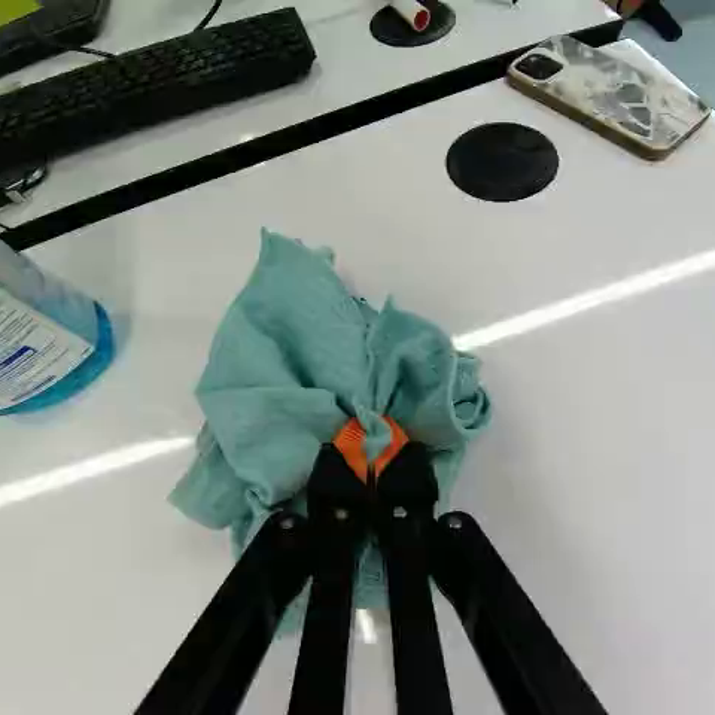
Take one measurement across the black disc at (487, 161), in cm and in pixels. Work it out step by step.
Real span ≈ 9.0 cm
Endpoints: (446, 161), (557, 161)
Span in pixels = 557 − 446 = 111 px
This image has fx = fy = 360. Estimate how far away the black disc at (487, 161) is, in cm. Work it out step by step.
Distance from the camera = focal length × real span / span in pixels = 360 × 9.0 / 111 = 29.2 cm
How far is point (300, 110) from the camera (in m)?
0.34
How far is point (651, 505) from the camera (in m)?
0.19
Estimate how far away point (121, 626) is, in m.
0.20
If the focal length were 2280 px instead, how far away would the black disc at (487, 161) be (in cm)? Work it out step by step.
Distance from the camera = focal length × real span / span in pixels = 2280 × 9.0 / 111 = 184.9 cm
